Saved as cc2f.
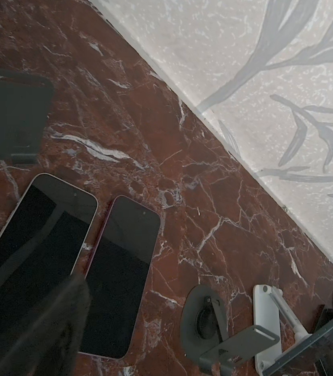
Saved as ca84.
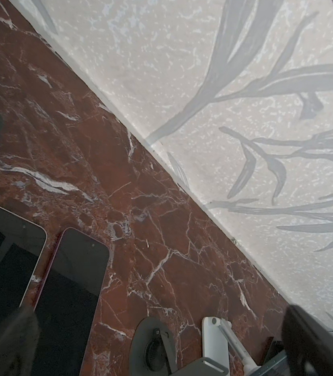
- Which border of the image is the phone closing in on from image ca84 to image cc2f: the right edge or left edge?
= right edge
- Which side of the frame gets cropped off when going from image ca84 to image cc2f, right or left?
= right
